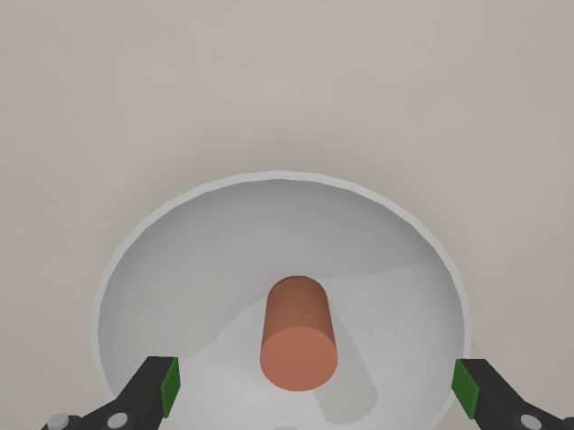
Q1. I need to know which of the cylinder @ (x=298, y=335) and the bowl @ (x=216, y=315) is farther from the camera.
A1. the bowl

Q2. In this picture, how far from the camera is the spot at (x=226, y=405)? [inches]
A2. 7.5 inches

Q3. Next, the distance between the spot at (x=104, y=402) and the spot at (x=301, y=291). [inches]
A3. 5.6 inches

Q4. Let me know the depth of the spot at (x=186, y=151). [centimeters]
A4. 16.7 centimeters

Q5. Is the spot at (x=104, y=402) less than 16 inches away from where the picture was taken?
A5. yes

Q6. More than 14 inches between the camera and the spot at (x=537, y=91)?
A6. no

